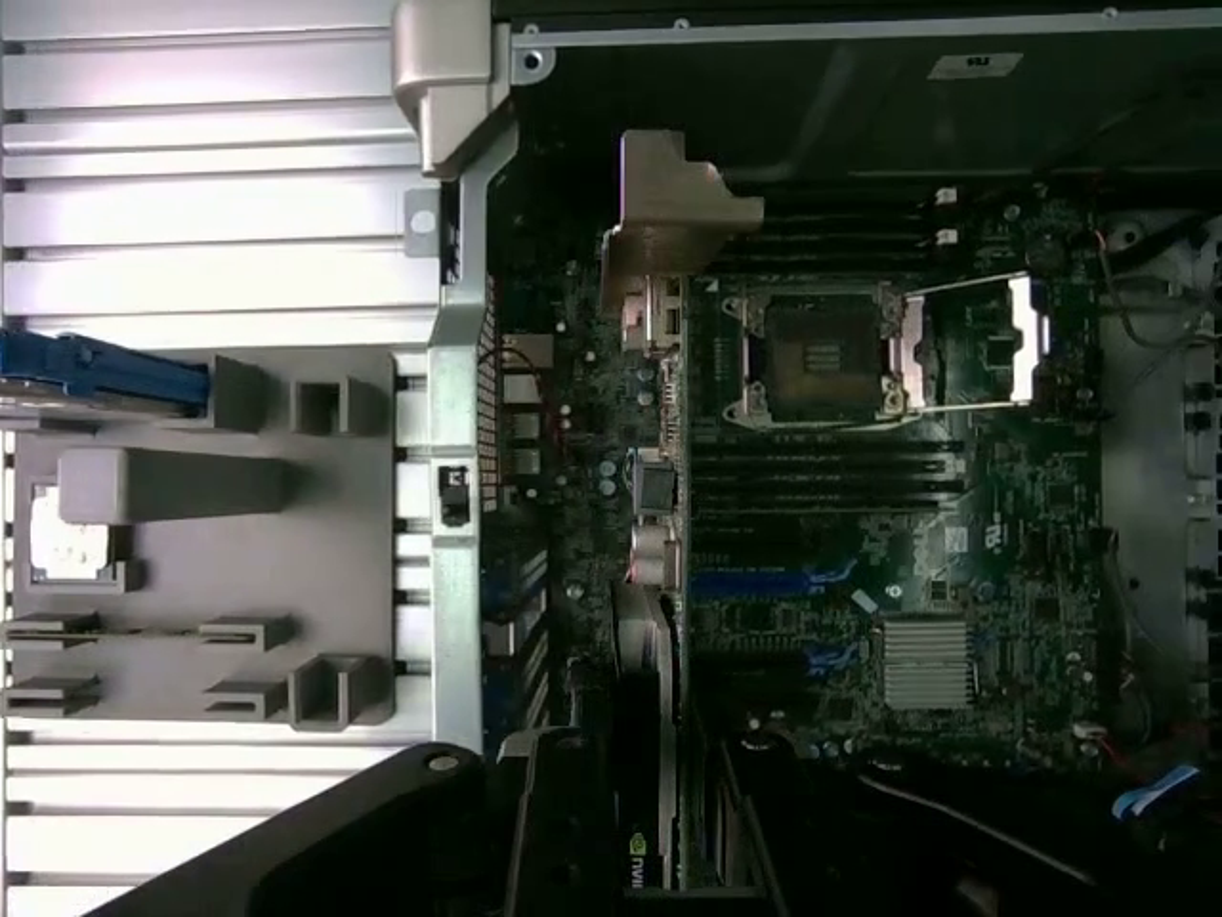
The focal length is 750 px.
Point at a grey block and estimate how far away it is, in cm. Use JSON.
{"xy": [111, 486], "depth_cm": 27.5}
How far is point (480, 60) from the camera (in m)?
0.247
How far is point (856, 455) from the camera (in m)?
0.386
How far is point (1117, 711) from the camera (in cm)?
37.9
